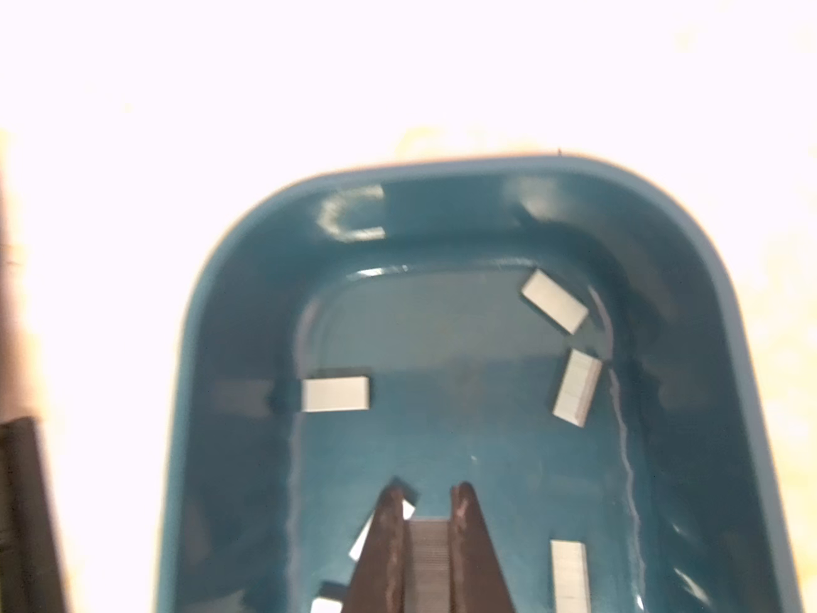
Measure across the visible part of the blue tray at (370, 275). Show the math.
True size ≈ 16.2 cm
Opposite edges: (176, 400), (758, 400)
Size in the image = 758 - 176 = 582 px
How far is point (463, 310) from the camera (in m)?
0.18
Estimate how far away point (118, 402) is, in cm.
19.5
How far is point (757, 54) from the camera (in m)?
0.20
